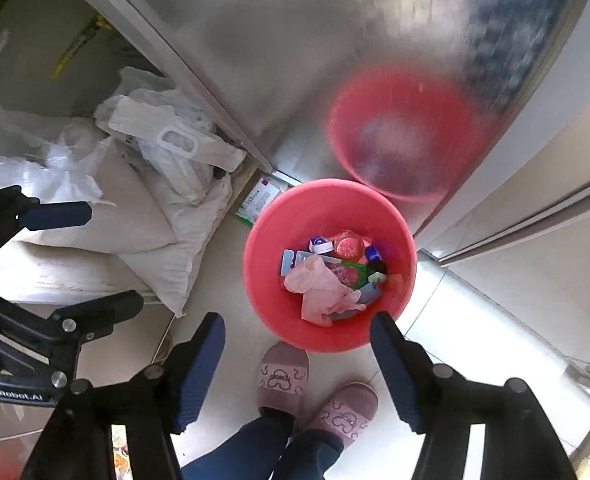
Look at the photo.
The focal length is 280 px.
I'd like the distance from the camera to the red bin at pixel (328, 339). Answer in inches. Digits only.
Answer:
15.2
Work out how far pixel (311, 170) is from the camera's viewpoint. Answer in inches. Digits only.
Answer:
16.0
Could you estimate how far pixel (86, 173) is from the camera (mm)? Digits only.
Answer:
283
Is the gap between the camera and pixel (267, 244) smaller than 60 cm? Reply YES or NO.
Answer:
YES
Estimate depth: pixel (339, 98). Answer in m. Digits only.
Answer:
0.180
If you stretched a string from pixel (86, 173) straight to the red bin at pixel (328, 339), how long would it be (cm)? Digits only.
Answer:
42.1
